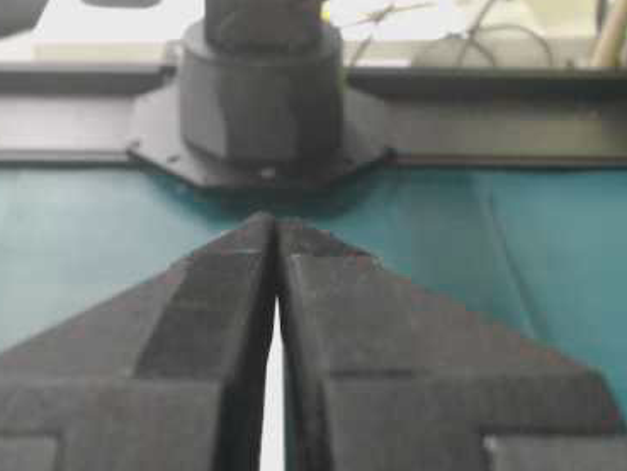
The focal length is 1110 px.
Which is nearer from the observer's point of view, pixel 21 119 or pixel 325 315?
pixel 325 315

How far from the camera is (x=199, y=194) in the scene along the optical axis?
683 mm

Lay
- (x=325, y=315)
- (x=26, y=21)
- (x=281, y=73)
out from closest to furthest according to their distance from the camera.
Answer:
(x=325, y=315) < (x=281, y=73) < (x=26, y=21)

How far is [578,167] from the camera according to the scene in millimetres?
723

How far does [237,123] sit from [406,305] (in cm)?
54.7

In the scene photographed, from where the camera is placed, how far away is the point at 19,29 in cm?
164.5

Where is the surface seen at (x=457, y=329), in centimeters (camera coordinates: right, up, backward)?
(1.3, -0.9, -10.3)

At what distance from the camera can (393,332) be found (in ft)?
0.338

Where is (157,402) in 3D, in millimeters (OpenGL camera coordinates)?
(-12, -13, -87)

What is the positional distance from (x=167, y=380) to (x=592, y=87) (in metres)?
0.782

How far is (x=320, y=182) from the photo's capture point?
667mm

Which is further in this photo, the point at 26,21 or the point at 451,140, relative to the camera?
the point at 26,21

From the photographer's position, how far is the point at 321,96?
2.137 feet

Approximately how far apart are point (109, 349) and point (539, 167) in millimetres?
646

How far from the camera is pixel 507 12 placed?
1.195 meters

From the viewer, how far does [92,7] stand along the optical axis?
1.082 m

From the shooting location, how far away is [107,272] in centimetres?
60.9

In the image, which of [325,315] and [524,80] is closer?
[325,315]

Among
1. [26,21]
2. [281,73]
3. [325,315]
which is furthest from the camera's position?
[26,21]

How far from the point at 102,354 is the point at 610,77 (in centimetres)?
78.5

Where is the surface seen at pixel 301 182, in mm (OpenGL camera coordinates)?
(-7, 32, -666)

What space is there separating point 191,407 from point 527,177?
63.9cm

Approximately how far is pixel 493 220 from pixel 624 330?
0.388 feet
